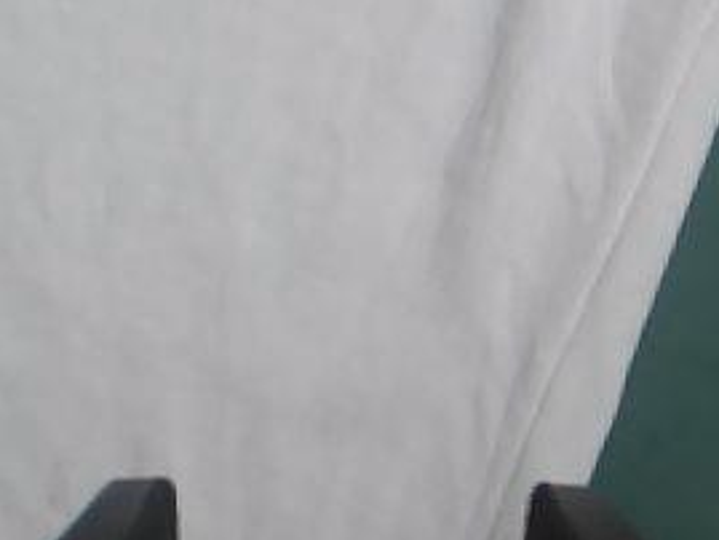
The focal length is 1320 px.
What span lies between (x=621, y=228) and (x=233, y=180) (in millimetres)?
76

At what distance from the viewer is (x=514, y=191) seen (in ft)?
0.84

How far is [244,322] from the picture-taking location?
10.10 inches

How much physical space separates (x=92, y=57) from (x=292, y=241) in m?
0.06

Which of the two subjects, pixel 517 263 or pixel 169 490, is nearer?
pixel 169 490

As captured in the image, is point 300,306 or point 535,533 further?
point 300,306

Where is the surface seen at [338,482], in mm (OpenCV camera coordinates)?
(-4, 40, 251)

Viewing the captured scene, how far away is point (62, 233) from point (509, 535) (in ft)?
0.34

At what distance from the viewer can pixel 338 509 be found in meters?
0.25

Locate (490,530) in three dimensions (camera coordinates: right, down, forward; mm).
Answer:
(24, 48, 248)

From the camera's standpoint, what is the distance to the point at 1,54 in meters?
0.27

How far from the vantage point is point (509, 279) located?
25.3cm

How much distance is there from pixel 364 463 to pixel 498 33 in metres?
0.09

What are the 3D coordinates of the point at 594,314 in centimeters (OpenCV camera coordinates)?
(4.4, 0.8, 25.0)

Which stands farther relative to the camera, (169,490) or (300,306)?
(300,306)

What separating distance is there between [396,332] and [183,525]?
0.180 feet

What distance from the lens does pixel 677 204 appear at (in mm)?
250

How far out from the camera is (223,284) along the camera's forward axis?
258mm

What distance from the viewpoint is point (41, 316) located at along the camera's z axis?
26.2 cm

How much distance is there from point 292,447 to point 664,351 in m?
0.07

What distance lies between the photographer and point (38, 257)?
26.4cm
